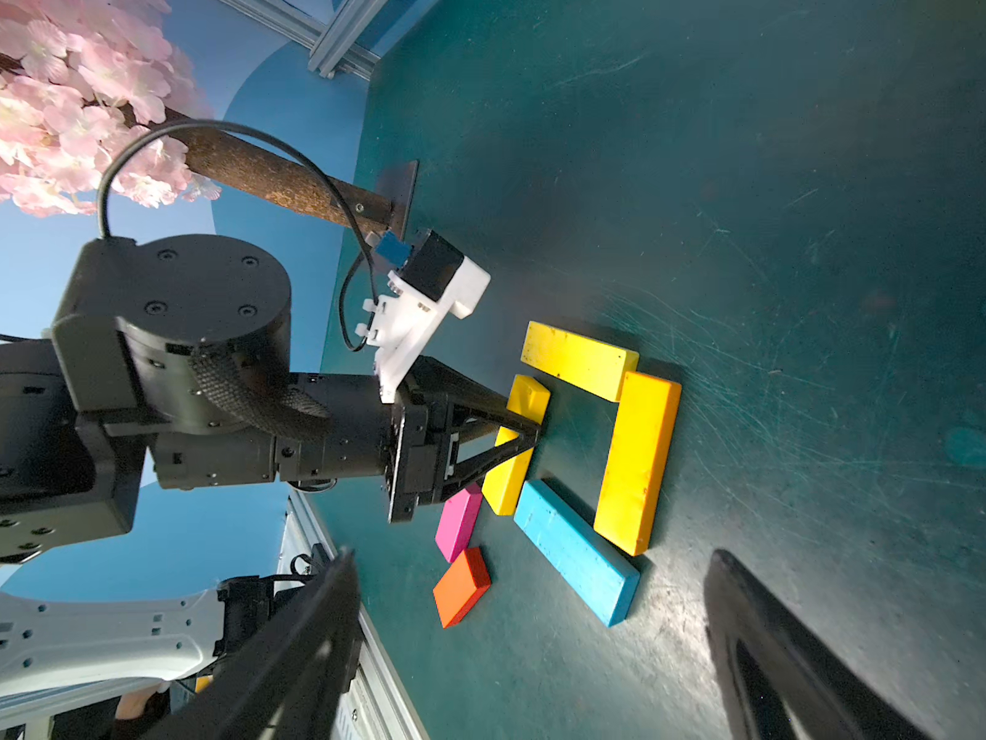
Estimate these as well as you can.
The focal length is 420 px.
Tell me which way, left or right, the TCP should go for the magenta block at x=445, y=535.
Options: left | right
left
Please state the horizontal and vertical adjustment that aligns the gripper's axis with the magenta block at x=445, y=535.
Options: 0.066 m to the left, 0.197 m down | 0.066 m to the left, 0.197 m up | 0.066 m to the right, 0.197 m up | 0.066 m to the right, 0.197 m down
0.066 m to the left, 0.197 m down
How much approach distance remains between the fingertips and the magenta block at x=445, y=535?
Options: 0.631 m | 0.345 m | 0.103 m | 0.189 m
0.189 m
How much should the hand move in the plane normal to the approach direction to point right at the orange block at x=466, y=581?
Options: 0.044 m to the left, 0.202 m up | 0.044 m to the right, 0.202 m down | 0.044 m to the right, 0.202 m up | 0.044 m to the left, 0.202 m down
0.044 m to the left, 0.202 m down
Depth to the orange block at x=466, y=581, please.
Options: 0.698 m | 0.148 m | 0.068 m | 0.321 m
0.321 m
